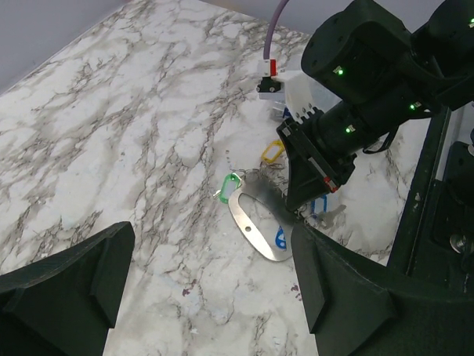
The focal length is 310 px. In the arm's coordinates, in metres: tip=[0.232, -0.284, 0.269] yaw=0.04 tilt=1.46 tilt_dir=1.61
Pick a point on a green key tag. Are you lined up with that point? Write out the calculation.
Green key tag: pixel (231, 184)
Where the gripper would land, going straight down: (220, 327)
Offset right in the picture ≈ 0.015 m
Offset up in the picture ≈ 0.198 m
Picture right, in the arm's axes = (cos(yaw), sin(yaw)) = (cos(0.04), sin(0.04)) = (0.999, 0.040)
Picture up, in the arm's axes = (-sin(yaw), cos(yaw)) = (-0.040, 0.999)
Move = offset right * picture right + offset up * picture up = 0.015 * (0.999, 0.040) + 0.198 * (-0.040, 0.999) = (0.007, 0.198) m
Target = tip + move = (0.232, -0.284) + (0.007, 0.198) = (0.239, -0.086) m
Distance to move = sqrt(0.007^2 + 0.198^2) = 0.198 m
Lined up (within 0.02 m)? 0.198 >= 0.02, so no
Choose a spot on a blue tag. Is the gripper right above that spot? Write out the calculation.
Blue tag: pixel (280, 238)
Where the gripper would land, going straight down: (220, 327)
Offset right in the picture ≈ 0.079 m
Offset up in the picture ≈ 0.111 m
Picture right, in the arm's axes = (cos(yaw), sin(yaw)) = (cos(0.04), sin(0.04)) = (0.999, 0.040)
Picture up, in the arm's axes = (-sin(yaw), cos(yaw)) = (-0.040, 0.999)
Move = offset right * picture right + offset up * picture up = 0.079 * (0.999, 0.040) + 0.111 * (-0.040, 0.999) = (0.074, 0.114) m
Target = tip + move = (0.232, -0.284) + (0.074, 0.114) = (0.306, -0.170) m
Distance to move = sqrt(0.074^2 + 0.114^2) = 0.136 m
Lined up (within 0.02 m)? 0.136 >= 0.02, so no
